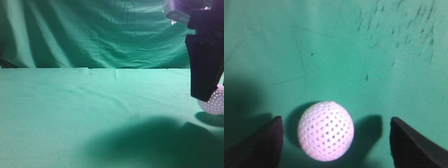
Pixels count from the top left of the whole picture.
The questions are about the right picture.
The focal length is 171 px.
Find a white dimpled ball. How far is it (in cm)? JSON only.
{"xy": [326, 131], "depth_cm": 11.5}
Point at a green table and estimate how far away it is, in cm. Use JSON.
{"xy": [329, 46], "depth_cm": 13.5}
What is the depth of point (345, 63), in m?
0.14
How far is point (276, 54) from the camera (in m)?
0.14
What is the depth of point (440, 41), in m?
0.12
